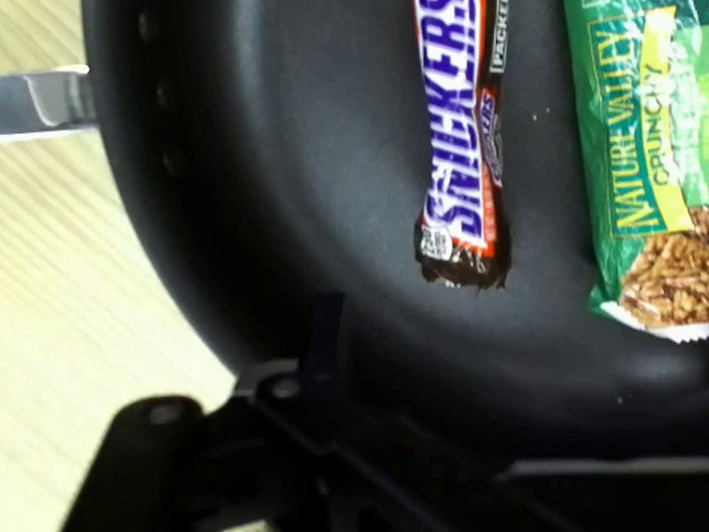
Input: Is the spot at (403, 333) in front of the green bar located at (648, 124), as seen from the camera?
Output: No.
Input: Could you tell me how far apart the green bar located at (648, 124) and the spot at (378, 114) really are? (Unit: centimetres)
Output: Around 8.7 cm.
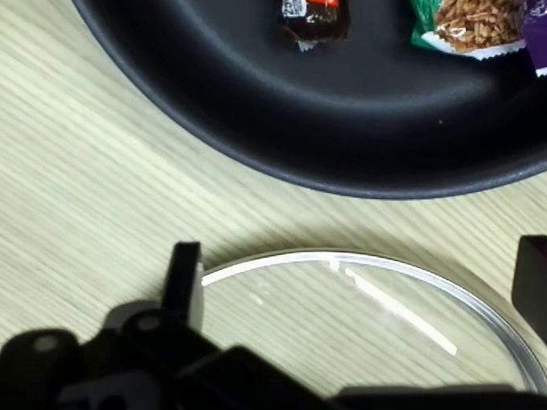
Input: Could you tell me how far apart the pan located at (355, 146) and the spot at (432, 276) really are? (Unit: centimetres)
Output: Around 8.4 cm.
